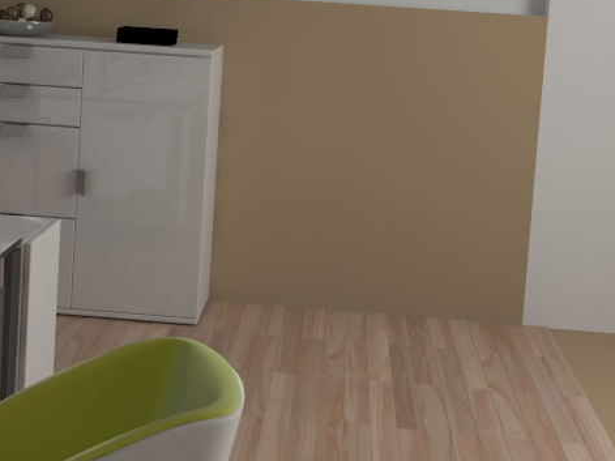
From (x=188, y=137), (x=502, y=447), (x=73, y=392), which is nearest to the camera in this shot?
(x=73, y=392)

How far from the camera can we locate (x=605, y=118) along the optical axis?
15.6 feet

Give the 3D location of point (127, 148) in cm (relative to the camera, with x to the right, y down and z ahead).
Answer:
(-70, -32, 448)

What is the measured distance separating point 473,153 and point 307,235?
78 cm

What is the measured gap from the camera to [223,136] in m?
4.84

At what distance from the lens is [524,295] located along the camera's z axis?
4.94m

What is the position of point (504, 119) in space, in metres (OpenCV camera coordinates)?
(0.82, -0.46, 4.78)

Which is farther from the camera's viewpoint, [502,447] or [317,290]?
[317,290]

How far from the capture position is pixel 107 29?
4.76 meters

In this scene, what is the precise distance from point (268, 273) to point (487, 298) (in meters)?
0.93

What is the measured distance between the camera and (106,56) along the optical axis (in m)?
4.41

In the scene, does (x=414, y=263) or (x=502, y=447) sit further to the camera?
(x=414, y=263)

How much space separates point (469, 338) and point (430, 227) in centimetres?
49

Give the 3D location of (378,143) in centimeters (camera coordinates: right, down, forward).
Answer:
(30, -37, 482)

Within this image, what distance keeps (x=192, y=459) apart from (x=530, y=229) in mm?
3409

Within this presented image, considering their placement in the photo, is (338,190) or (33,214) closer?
(33,214)

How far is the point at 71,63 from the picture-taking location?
4.42 m

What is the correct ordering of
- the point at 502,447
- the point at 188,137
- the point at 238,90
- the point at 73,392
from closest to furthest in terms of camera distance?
the point at 73,392
the point at 502,447
the point at 188,137
the point at 238,90

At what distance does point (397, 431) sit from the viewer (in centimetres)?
376

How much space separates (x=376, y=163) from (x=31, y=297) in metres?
2.08

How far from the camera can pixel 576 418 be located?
13.1ft

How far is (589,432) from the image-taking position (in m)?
3.86

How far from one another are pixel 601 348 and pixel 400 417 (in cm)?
125
